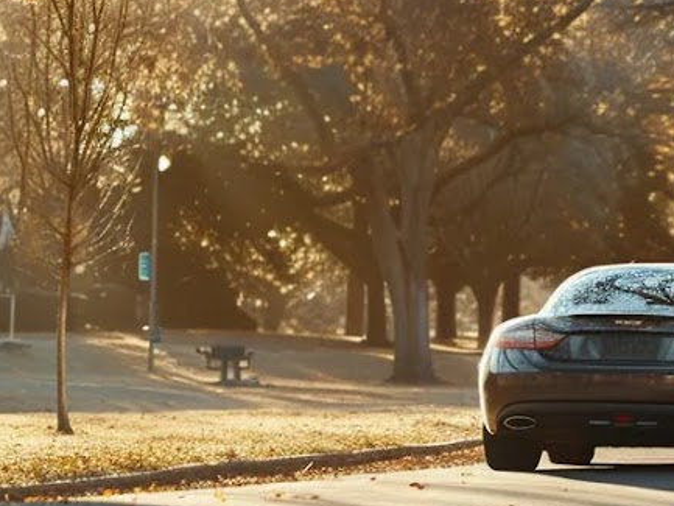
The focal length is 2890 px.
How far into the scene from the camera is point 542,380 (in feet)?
59.3

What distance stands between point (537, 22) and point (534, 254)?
26566 mm

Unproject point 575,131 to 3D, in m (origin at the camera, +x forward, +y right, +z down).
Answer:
(61.47, 5.05, -2.58)

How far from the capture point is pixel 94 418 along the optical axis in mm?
32621

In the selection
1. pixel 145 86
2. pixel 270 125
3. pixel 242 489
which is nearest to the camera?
pixel 242 489

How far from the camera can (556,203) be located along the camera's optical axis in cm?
7045

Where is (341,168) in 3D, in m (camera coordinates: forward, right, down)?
(55.09, 0.09, -1.59)

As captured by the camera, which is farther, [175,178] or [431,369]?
[175,178]

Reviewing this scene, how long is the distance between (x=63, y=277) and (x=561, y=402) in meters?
13.0

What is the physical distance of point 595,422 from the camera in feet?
58.9

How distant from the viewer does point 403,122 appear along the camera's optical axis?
160 feet

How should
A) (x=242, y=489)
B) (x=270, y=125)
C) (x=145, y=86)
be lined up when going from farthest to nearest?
(x=270, y=125) > (x=145, y=86) > (x=242, y=489)

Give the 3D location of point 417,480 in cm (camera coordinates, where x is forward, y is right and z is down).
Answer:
(1744, 49, 136)

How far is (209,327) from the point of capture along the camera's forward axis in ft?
252

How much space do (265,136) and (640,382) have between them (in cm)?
5040

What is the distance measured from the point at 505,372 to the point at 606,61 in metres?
37.2

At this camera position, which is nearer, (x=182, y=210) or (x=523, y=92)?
(x=523, y=92)

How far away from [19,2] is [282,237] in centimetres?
3101

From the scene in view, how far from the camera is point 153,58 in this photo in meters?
31.0

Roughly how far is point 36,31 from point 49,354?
27.8 meters

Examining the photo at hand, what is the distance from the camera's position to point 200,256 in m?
74.2

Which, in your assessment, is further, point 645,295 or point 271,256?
point 271,256

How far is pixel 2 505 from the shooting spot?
14413 millimetres
